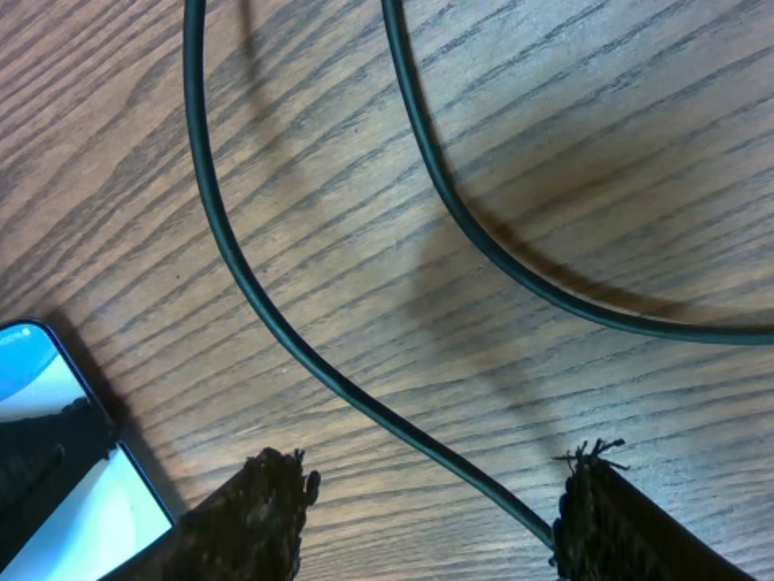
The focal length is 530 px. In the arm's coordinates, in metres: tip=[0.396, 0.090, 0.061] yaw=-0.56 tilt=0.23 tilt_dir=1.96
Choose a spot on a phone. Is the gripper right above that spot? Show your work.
Phone: pixel (5, 378)
Where the gripper would land: (484, 336)
Gap right in the image ≈ -0.177 m
Gap up in the image ≈ -0.028 m
Image right, in the arm's axes = (cos(yaw), sin(yaw)) = (cos(-0.56), sin(-0.56)) = (0.847, -0.531)
Image up, in the arm's axes = (-sin(yaw), cos(yaw)) = (0.531, 0.847)
Move = gap right × image right + gap up × image up = -0.177 × (0.847, -0.531) + (-0.028) × (0.531, 0.847) = (-0.165, 0.070) m
Goal = tip + move = (0.396, 0.090) + (-0.165, 0.070) = (0.231, 0.160) m
Length of the move = √((-0.165)² + 0.070²) = 0.179 m
Lined up (within 0.02 m)? 0.179 ≥ 0.02, so no
